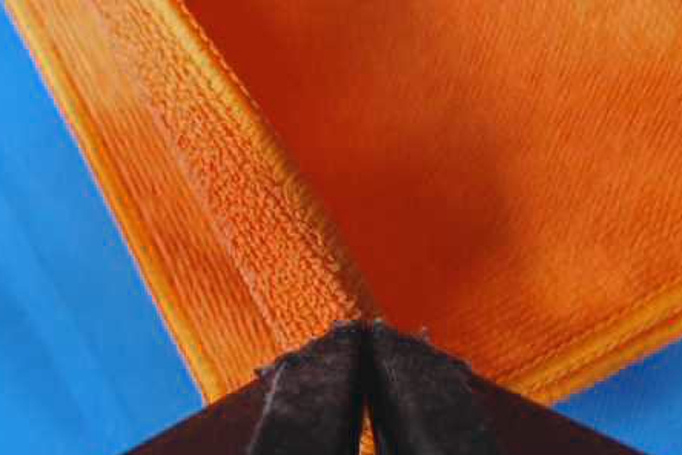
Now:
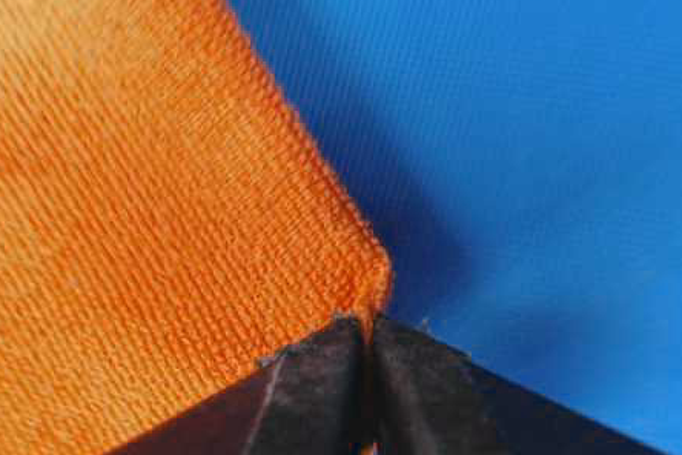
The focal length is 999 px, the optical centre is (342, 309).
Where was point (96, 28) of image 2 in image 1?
out of view
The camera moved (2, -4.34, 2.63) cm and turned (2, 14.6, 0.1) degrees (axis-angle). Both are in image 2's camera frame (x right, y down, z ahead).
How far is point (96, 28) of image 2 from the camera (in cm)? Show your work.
In image 1: out of view, so can't triangulate
Depth ~ 17.0 cm
